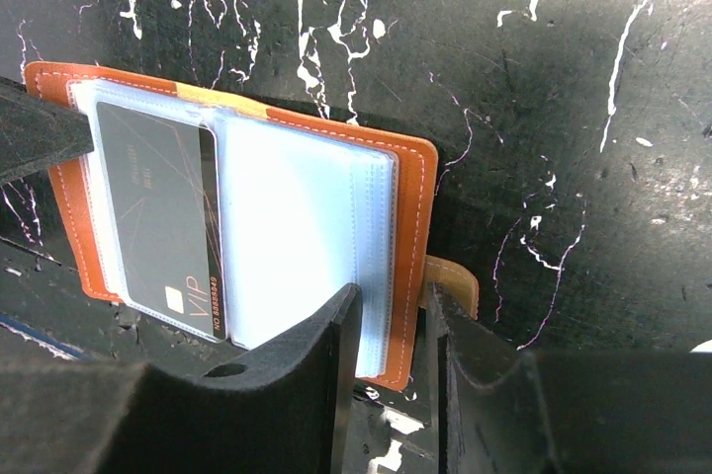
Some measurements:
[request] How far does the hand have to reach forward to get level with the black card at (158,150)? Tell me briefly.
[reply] The black card: 1.5 in.
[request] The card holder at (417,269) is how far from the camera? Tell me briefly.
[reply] Maybe 5.7 in.
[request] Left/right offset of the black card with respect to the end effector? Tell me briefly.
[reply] Approximately 3.2 in to the left.
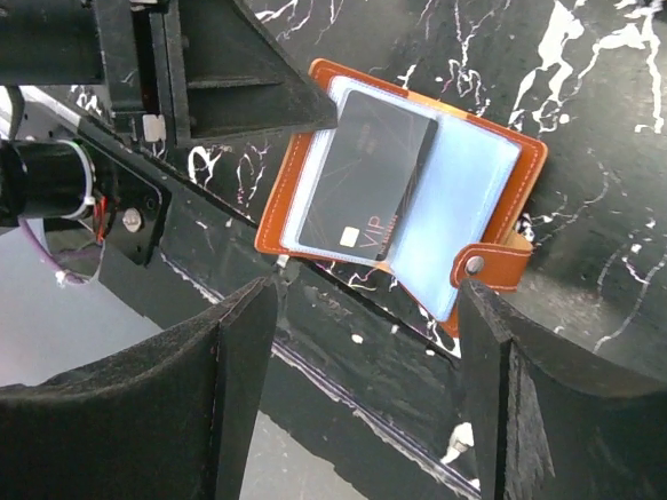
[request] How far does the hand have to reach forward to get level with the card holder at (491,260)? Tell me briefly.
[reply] The card holder at (491,260): 2.1 in.
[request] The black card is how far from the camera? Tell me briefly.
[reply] Maybe 9.3 in.
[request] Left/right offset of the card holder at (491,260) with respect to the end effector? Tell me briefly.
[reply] Approximately 2.2 in to the right.
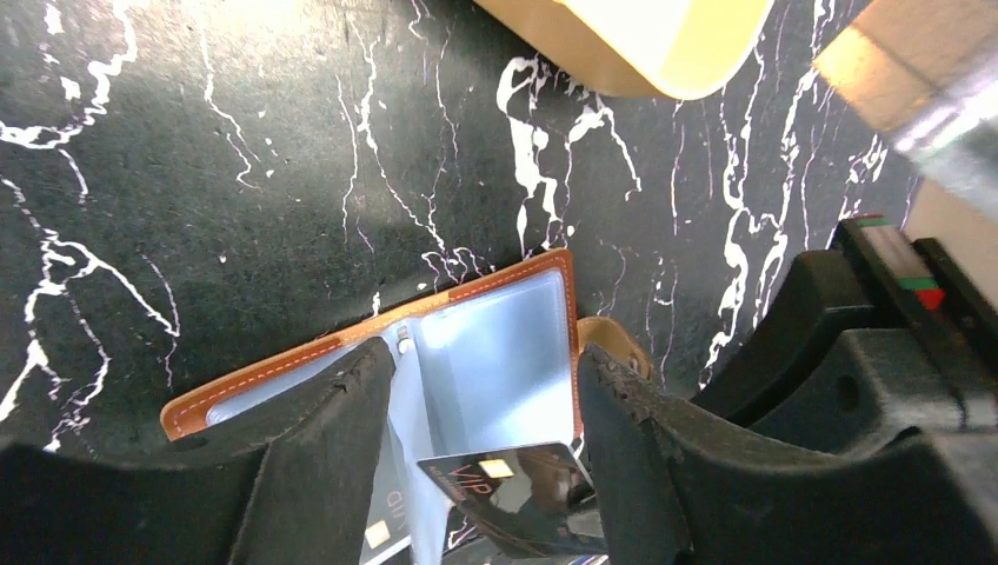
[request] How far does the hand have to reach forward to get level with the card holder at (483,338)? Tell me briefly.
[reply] The card holder at (483,338): 1.2 in.
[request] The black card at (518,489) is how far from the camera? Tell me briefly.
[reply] Maybe 6.8 in.
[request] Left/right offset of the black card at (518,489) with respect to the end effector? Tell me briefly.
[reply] Approximately 0.5 in to the right.
